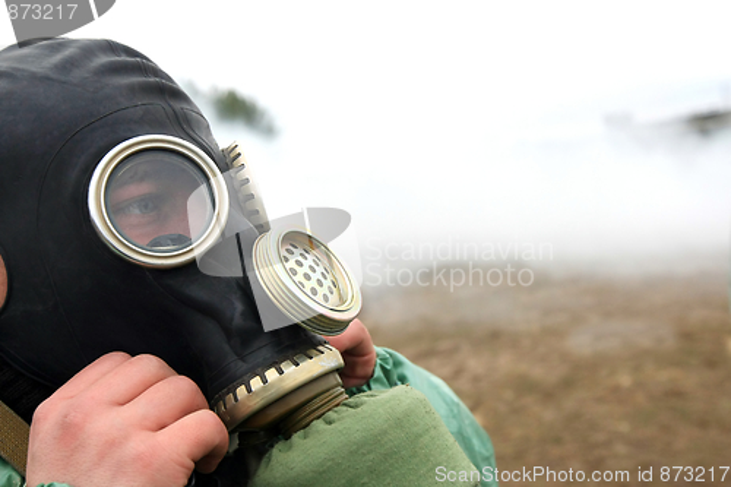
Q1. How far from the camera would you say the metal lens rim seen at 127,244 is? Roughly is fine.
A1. Estimated at 412 millimetres.

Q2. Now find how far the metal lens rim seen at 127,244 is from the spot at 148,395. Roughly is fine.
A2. I get 72 millimetres.

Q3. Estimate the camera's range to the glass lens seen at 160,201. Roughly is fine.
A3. Somewhere near 427 millimetres.

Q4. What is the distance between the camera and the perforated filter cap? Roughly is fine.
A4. The camera is 431 millimetres from the perforated filter cap.

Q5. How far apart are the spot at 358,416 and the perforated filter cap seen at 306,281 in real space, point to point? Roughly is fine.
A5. About 72 millimetres, straight-line.

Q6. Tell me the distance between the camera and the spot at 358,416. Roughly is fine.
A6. I'd estimate 400 millimetres.

